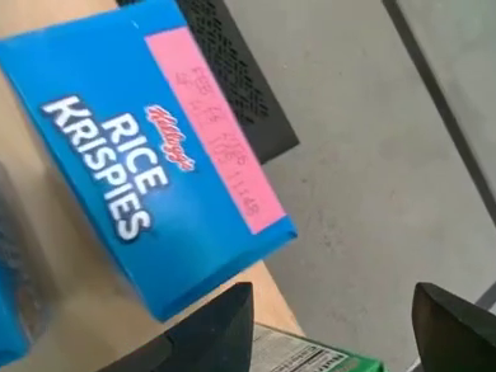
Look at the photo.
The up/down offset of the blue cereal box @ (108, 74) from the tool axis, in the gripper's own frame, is 56 mm up.
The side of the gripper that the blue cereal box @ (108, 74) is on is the left.
